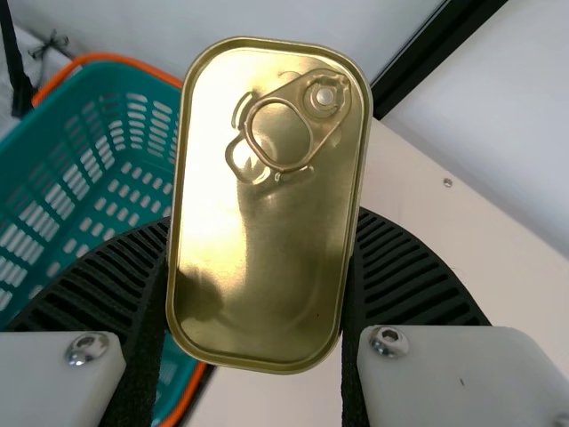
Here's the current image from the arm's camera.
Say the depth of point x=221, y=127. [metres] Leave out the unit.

0.096

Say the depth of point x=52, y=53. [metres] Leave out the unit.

0.626

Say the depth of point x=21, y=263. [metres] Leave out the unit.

0.433

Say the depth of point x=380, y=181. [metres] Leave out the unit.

0.451

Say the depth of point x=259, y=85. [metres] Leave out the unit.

0.095

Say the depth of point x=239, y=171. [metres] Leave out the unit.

0.097

